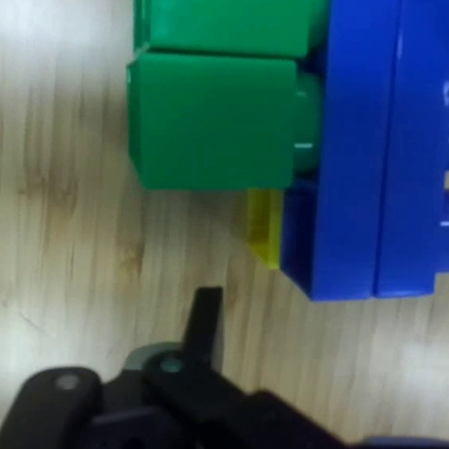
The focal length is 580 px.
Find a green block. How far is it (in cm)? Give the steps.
Pixel: (222, 110)
Endpoints: (221, 188), (225, 57)
Size in the image = √((225 - 221)² + (188 - 57)²) = 131 px
Actual size ≈ 2.9 cm
Distance = focal length · actual size / size in the image = 580 · 2.9 / 131 = 12.8 cm
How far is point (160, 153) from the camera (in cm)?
13.1
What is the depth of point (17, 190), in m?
0.187
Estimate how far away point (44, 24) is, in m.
0.178
